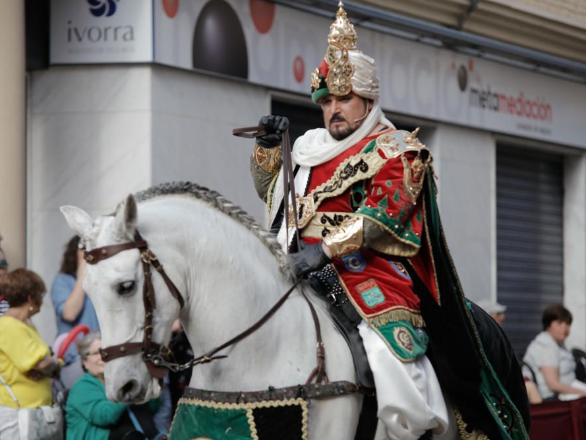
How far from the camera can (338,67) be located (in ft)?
31.7

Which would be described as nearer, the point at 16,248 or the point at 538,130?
the point at 16,248

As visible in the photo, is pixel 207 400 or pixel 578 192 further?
pixel 578 192

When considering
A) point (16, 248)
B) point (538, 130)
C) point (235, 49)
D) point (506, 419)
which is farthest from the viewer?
point (538, 130)

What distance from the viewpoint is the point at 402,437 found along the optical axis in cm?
899

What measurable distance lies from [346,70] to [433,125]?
15.6 m

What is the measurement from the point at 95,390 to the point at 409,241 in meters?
4.72

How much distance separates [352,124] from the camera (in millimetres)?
9677

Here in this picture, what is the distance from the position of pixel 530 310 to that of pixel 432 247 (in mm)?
19437

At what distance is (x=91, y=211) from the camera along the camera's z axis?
62.0 feet

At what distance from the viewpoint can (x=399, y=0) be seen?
2372 cm

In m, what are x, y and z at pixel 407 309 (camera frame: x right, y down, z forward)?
(0.51, 0.40, 9.28)

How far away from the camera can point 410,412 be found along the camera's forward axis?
29.0 ft

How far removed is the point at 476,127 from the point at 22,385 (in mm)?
13962

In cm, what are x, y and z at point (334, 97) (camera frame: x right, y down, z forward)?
(19, -57, 973)

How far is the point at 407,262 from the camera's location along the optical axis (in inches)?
383

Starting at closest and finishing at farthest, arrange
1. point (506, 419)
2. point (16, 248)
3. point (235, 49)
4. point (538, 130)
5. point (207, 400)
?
point (207, 400)
point (506, 419)
point (16, 248)
point (235, 49)
point (538, 130)

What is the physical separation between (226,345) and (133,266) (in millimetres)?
655

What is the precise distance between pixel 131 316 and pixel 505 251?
20515mm

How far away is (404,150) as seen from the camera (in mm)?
9284

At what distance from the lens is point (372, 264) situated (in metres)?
9.42

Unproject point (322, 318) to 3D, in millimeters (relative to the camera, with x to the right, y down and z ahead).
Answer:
(127, 422, 8967)

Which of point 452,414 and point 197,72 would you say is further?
point 197,72
